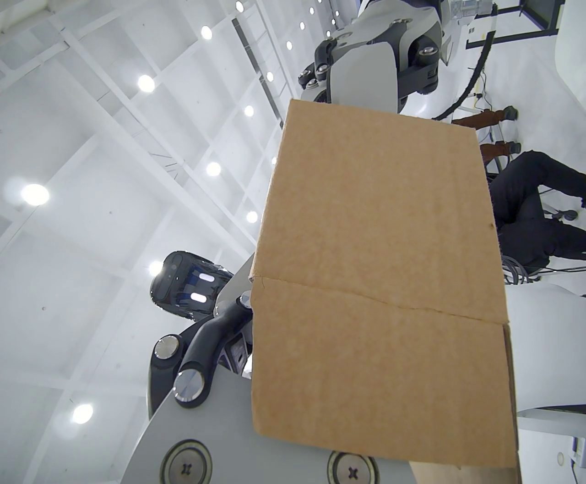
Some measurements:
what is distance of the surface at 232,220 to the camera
5.537 meters.
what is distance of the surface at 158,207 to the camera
4.434 meters.
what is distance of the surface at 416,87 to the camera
0.111 meters.
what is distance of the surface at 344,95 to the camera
0.103 meters.
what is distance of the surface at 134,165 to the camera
3.941 meters.
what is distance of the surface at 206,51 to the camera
4.642 meters.
